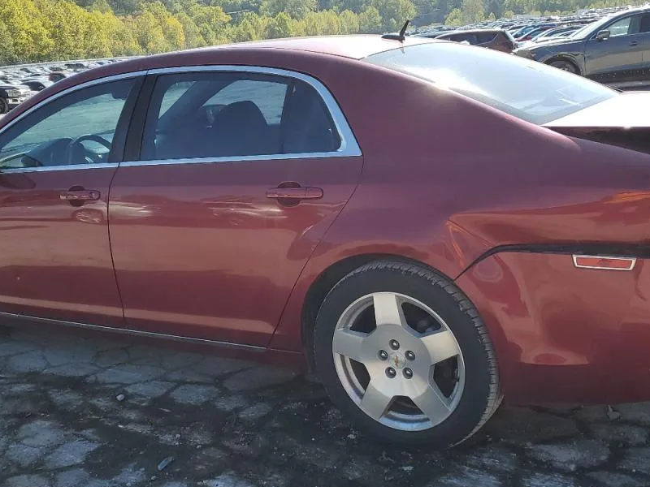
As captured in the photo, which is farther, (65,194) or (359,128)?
(65,194)

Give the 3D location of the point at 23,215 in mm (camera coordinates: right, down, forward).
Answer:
(-1479, -138, 3997)

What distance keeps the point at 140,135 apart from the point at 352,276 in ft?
4.17

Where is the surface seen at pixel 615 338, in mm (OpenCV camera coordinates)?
(951, 310, 2728)

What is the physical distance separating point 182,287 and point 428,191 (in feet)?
4.01

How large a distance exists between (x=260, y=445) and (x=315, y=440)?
8.8 inches

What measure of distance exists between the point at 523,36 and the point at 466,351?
2077 inches

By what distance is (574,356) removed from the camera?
2.81 metres

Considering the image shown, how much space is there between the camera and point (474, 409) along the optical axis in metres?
2.94

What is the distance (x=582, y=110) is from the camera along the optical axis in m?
3.30

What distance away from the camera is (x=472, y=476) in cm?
296

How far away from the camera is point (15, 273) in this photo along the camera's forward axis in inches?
163

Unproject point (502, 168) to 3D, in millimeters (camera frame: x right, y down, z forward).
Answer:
(604, -256, 2828)

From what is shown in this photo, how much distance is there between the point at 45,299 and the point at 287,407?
1373 millimetres

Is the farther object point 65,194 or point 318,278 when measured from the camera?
point 65,194

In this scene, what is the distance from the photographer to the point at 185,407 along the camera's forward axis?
3.71m

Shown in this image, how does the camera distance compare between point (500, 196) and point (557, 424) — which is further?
point (557, 424)

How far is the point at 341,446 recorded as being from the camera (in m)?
3.23

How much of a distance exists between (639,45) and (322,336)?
46.3 ft

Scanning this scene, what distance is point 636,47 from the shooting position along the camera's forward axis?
15430 millimetres

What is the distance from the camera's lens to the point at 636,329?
106 inches
